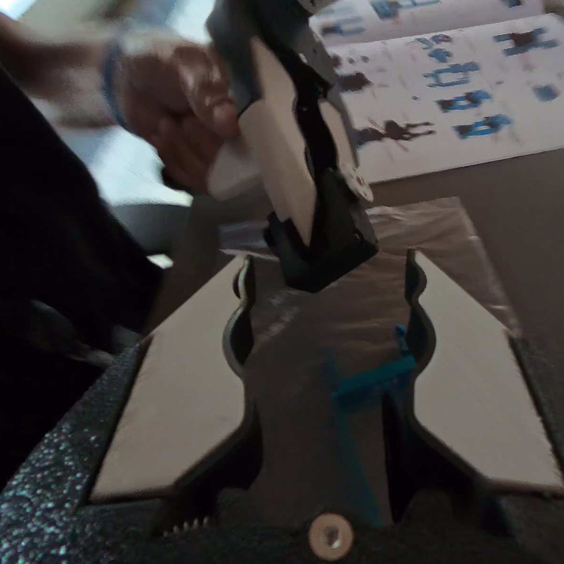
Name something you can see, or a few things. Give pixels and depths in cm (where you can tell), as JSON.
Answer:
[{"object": "clear plastic bag", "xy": [446, 257]}, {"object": "blue metal bracket", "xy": [372, 385], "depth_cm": 19.6}]

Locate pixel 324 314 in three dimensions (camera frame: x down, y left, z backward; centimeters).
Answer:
(2.1, -3.0, -24.0)

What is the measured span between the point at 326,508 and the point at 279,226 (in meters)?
0.136

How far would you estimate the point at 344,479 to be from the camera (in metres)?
0.184

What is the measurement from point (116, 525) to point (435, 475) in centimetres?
5.2

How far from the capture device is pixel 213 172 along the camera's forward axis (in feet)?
0.684

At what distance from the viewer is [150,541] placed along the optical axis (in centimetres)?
5.7

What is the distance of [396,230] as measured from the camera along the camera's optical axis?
0.268 metres

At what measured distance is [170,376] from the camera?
0.085m

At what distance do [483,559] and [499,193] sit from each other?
11.34 inches

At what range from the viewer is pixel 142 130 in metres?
0.262

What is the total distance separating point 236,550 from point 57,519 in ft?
0.097

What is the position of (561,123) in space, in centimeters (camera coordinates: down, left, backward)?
(-13.9, -24.7, -30.5)

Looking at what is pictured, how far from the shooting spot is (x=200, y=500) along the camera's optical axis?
0.067m

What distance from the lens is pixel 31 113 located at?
0.267 m
